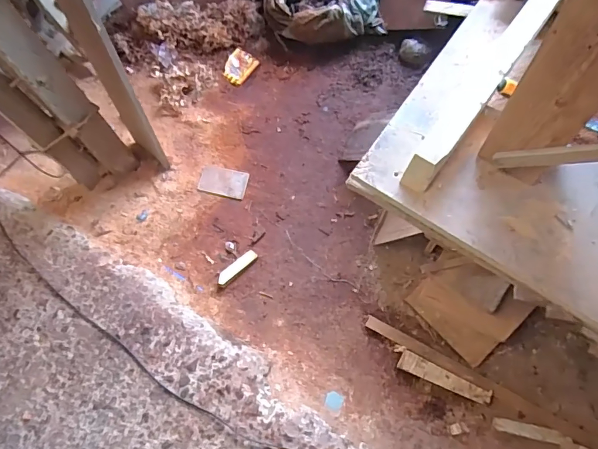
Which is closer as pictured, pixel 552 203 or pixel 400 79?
pixel 552 203

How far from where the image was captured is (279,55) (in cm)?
177.5

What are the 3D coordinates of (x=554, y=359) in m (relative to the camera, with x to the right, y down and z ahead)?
(0.789, 0.415, 1.318)

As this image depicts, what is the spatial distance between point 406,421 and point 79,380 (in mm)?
997

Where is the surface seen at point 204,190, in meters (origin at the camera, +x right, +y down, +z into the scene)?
(-0.358, -0.127, 1.610)

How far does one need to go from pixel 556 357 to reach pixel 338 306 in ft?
2.247

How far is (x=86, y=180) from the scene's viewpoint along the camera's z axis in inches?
58.65

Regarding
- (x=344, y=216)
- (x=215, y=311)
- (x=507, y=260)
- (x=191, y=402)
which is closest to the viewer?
(x=507, y=260)

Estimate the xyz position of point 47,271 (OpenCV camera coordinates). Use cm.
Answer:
(-81.5, 15.1, 138.2)

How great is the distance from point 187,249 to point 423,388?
919mm

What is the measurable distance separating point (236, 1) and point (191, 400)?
5.110 ft

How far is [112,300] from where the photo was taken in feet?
4.416

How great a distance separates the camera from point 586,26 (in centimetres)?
46.1

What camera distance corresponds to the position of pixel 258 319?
1.435m

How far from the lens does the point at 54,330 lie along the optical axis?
4.343 ft

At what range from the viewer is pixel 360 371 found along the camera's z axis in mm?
1378

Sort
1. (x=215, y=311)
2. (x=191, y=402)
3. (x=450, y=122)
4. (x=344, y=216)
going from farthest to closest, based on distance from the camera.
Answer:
(x=344, y=216) → (x=215, y=311) → (x=191, y=402) → (x=450, y=122)

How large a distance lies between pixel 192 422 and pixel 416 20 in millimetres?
1599

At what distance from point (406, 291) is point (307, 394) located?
0.472 meters

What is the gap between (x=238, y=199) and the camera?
1.614m

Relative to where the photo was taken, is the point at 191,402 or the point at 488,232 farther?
the point at 191,402

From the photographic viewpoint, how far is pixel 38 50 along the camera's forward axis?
102.8 cm
